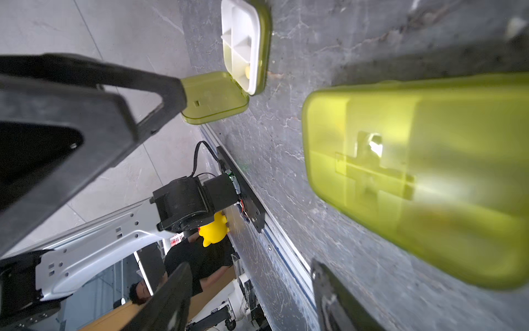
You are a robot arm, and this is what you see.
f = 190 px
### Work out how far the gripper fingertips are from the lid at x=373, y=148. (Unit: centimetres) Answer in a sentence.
The distance from the fingertips to the lid at x=373, y=148 is 7.9 centimetres.

